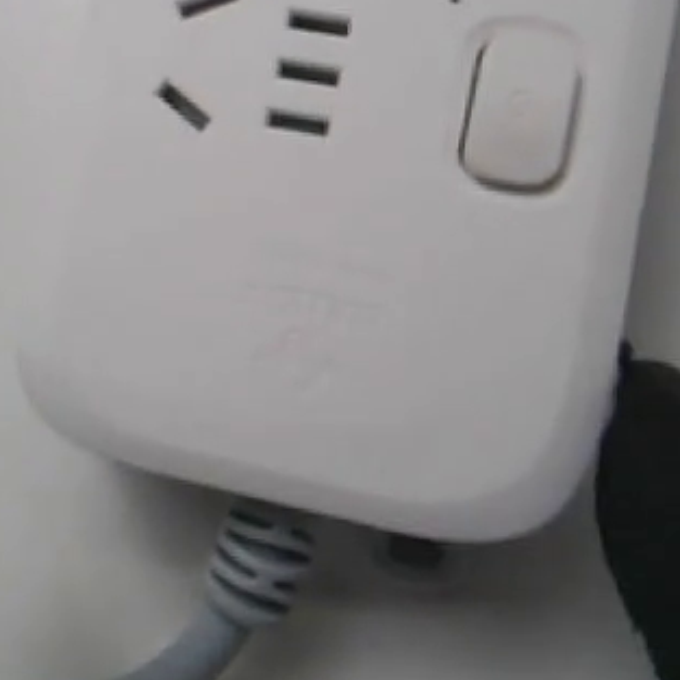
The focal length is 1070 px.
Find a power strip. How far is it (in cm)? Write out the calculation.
Pixel: (379, 35)
Endpoints: (85, 49), (650, 145)
Size in pixels = √((650 − 85)² + (145 − 49)²) = 573 px
True size ≈ 6.4 cm
Depth = focal length × true size ÷ size in pixels = 1070 × 6.4 ÷ 573 = 12.0 cm
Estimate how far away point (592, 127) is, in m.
0.115
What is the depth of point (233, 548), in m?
0.131
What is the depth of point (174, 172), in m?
0.118
